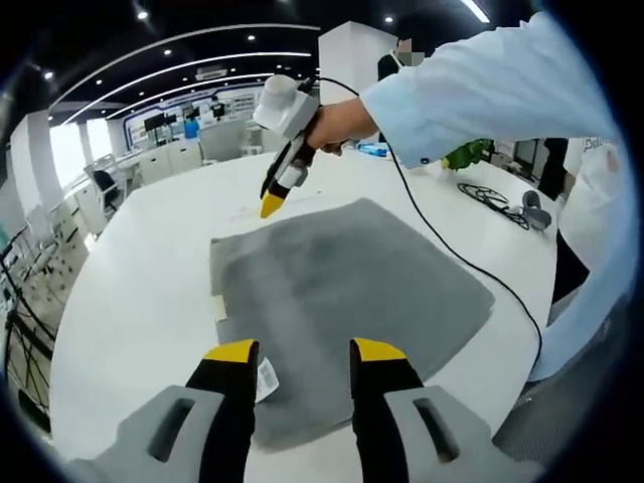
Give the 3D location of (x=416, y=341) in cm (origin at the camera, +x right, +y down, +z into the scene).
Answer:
(11.7, 11.1, 20.8)

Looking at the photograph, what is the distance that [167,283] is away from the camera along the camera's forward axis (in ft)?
0.932

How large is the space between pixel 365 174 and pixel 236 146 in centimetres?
203.4

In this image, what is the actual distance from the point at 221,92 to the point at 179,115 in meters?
1.603

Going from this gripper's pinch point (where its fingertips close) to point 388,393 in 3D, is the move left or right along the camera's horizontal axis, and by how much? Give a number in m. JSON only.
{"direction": "right", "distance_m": 0.029}

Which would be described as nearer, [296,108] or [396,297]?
[296,108]

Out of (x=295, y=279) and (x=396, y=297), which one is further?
(x=295, y=279)

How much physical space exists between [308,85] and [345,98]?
129.52 inches

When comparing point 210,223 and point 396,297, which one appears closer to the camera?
point 396,297

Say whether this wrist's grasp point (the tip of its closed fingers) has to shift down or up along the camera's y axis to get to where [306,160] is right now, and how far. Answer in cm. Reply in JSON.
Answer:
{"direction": "up", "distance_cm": 16.4}

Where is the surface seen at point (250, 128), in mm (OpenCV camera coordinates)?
(-842, -1533, 2419)

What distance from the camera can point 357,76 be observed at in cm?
242.4

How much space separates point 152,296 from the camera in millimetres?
259

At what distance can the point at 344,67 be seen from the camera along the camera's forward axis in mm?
2462

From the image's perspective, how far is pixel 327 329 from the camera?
0.756 feet

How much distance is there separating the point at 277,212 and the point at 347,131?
0.267 metres

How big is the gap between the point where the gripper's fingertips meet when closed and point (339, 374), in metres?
0.104

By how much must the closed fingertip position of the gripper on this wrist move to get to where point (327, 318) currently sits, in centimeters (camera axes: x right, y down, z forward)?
(1.8, 3.6, 11.9)

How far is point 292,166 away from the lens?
26.2 cm

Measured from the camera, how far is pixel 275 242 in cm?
36.7

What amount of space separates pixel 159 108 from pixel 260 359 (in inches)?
305.70

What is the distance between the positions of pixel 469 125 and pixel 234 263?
36.2cm

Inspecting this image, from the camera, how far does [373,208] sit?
463 millimetres

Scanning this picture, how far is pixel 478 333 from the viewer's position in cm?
20.1

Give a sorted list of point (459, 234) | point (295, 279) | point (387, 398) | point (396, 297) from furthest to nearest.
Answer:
point (459, 234) → point (295, 279) → point (396, 297) → point (387, 398)

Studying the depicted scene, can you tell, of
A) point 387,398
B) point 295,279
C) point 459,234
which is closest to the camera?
point 387,398

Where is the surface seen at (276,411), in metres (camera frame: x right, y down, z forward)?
(-0.036, 0.155, 0.154)
